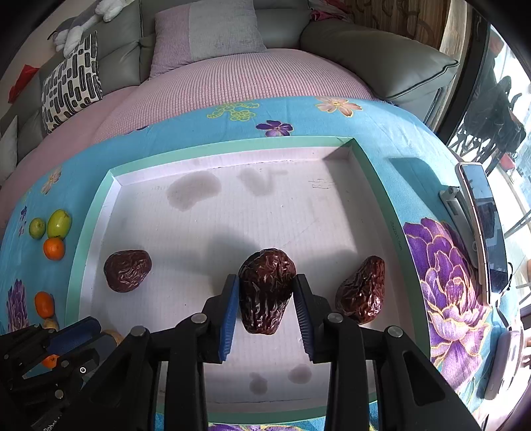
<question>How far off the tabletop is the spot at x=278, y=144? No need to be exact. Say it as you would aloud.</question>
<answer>Nineteen millimetres.</answer>
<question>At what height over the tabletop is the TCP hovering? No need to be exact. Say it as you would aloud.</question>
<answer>Sixteen millimetres.</answer>
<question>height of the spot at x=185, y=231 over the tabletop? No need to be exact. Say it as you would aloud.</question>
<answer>Zero millimetres.</answer>
